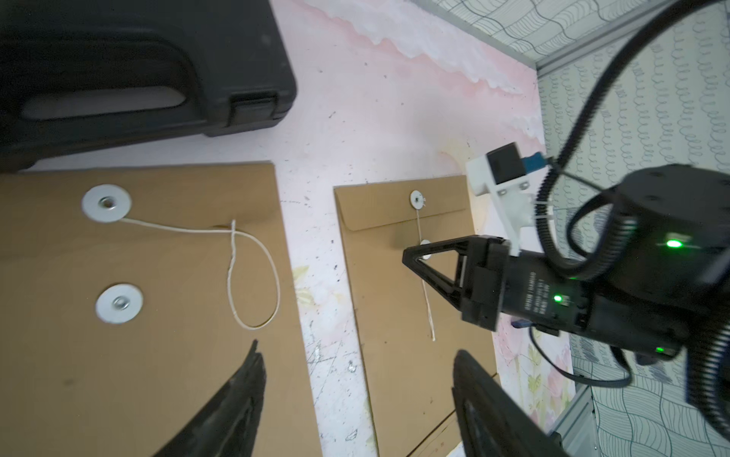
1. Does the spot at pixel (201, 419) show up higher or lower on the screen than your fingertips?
lower
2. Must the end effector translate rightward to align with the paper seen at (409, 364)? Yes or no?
yes
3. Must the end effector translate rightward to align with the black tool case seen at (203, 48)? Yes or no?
no
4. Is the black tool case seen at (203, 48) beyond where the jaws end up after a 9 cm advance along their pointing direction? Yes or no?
yes
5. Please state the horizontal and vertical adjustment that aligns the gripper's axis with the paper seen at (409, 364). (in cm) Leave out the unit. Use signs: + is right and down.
[5.9, 19.3]
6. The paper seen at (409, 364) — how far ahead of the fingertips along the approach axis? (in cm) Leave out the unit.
14.0
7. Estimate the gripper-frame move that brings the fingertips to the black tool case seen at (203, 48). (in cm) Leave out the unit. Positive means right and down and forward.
[-9.7, -10.6, 12.5]
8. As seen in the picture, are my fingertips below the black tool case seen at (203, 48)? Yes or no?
yes
